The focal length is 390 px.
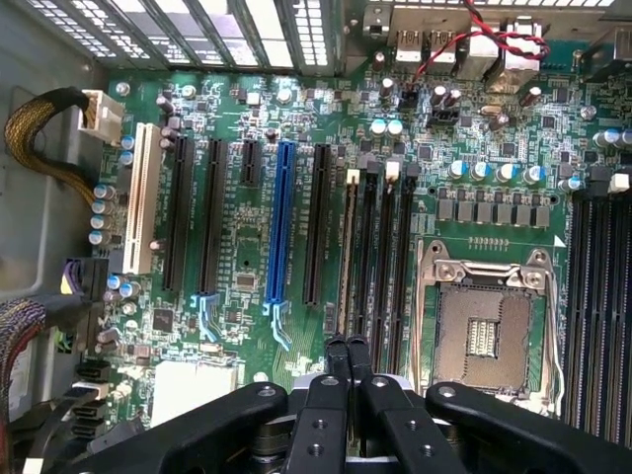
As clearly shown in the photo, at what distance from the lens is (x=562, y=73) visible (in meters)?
0.21

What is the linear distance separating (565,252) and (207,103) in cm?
22.0

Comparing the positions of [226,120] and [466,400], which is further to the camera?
[226,120]

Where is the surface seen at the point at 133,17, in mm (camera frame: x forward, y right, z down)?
(182, -86, -106)

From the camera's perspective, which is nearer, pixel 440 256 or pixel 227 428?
pixel 227 428

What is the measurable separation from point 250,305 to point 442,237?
0.379 ft

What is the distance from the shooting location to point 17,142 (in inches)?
6.69

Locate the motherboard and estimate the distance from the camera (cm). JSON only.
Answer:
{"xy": [247, 119], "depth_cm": 22.9}

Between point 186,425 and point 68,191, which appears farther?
point 68,191

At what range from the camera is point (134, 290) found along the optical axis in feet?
0.74

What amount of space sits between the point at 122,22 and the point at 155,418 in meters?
0.21

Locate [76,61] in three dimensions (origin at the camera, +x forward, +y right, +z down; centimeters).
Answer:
(21.9, -13.6, -10.2)

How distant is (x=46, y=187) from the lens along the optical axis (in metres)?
0.20

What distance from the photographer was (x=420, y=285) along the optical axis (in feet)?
0.70

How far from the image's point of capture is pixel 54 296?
16.8 cm

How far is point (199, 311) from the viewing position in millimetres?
210

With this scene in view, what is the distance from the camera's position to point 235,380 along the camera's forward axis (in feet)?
0.73

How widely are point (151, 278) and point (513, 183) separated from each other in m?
0.21
